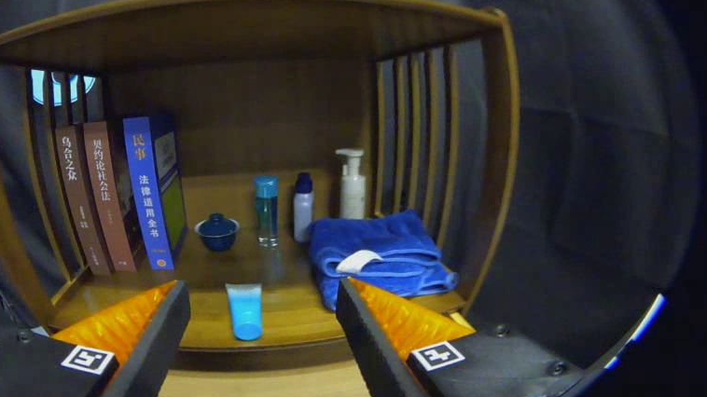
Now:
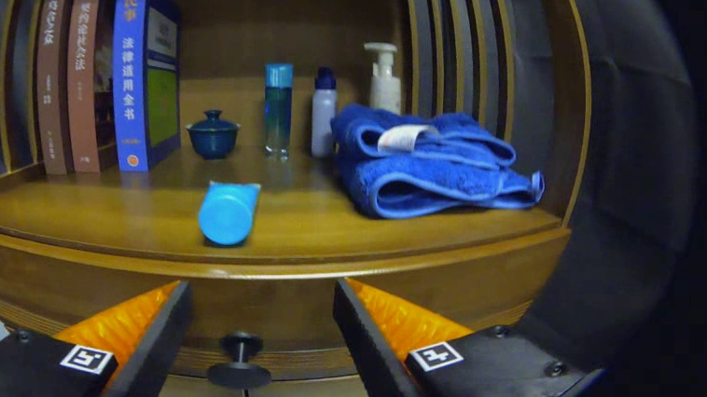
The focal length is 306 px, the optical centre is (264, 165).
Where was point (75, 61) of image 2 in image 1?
[100, 193]
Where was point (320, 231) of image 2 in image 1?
[305, 323]
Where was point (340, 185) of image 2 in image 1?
[315, 281]
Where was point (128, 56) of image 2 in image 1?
[146, 190]
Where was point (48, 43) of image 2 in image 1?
[73, 179]
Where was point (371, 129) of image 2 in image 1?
[333, 260]
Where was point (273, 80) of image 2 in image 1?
[262, 192]
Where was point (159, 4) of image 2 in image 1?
[159, 130]
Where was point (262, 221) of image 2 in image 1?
[266, 319]
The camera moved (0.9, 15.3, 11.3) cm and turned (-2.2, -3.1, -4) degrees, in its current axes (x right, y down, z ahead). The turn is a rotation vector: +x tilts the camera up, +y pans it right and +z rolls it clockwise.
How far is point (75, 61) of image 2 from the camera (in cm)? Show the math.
In image 1: (100, 193)
Lens distortion: too large to triangulate
Estimated depth ≈ 29.0 cm
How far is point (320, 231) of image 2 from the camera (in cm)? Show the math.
In image 1: (305, 323)
Lens distortion: too large to triangulate
Estimated depth ≈ 19.3 cm
